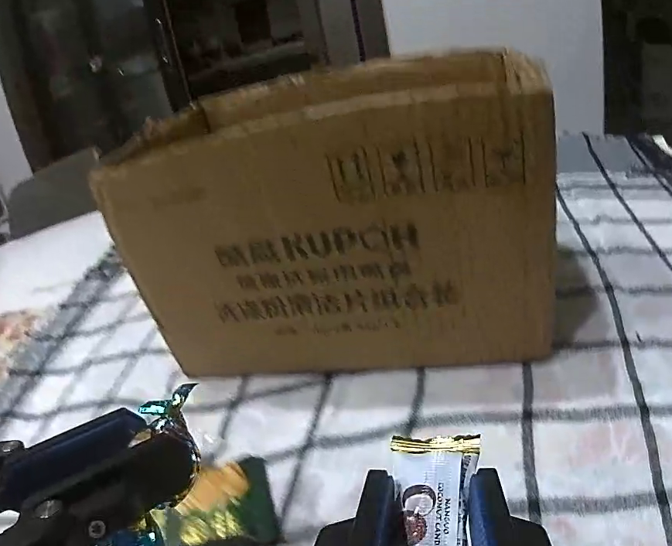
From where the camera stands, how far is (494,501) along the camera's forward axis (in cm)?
9.3

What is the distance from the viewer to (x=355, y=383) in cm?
27.2

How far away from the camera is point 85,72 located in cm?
161.7

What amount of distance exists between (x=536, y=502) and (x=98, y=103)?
202.1 cm

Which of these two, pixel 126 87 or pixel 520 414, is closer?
pixel 520 414

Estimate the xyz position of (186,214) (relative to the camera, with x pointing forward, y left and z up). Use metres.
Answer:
(0.234, 0.076, 0.031)

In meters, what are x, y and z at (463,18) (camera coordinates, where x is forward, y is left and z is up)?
(1.163, -0.311, 0.722)

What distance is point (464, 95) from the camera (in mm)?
175

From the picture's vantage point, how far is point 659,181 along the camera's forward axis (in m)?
0.408

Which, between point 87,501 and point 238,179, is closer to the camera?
point 87,501

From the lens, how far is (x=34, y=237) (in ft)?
2.861

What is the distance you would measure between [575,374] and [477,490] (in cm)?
16.4

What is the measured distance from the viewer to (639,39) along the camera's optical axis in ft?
8.535

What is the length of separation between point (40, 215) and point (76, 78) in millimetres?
1090

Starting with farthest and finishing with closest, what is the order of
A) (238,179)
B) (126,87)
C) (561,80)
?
(126,87)
(561,80)
(238,179)

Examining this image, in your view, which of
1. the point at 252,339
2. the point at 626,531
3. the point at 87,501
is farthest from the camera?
the point at 252,339

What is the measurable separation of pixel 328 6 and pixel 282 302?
4.818 feet

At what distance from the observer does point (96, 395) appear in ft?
1.097

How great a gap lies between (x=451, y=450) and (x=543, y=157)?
0.127m

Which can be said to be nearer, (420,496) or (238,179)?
(420,496)

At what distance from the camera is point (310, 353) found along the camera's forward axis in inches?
10.80

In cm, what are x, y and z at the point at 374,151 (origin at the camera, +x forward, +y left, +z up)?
(19.7, -1.5, 5.1)

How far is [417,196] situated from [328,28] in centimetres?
150.1
